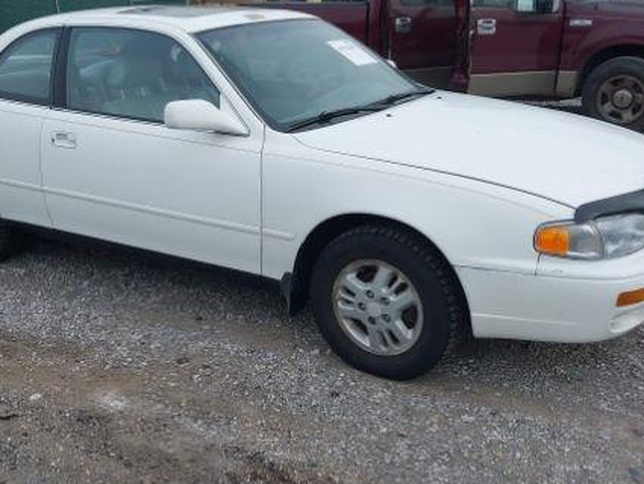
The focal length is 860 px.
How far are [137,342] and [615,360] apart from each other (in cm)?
227

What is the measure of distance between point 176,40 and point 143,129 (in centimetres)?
48

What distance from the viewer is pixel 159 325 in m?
4.42

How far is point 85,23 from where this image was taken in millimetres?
4664

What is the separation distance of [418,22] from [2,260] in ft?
17.8

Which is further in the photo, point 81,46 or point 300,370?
point 81,46

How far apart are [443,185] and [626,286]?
792 millimetres

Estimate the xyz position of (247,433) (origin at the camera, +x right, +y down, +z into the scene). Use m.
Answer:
(-0.30, 0.76, 3.44)

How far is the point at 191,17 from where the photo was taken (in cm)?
452

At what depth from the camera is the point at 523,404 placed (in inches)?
144

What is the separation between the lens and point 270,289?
4.11 m

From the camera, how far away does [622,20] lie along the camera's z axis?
849cm

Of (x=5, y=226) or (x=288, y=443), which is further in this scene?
(x=5, y=226)

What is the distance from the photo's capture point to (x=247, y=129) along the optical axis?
3936 mm

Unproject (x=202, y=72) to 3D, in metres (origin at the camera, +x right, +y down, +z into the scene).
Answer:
(-0.58, -0.82, 4.16)

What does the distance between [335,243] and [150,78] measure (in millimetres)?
1395

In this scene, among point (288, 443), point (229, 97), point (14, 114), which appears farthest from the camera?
point (14, 114)

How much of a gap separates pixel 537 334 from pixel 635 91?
589cm

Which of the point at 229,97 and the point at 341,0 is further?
the point at 341,0

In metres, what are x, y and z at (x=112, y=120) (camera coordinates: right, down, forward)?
(-1.07, -0.62, 4.38)

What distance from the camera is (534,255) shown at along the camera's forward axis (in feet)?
11.1

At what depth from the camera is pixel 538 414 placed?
11.7 ft

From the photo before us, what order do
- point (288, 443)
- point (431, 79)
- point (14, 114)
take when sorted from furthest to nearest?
point (431, 79) → point (14, 114) → point (288, 443)
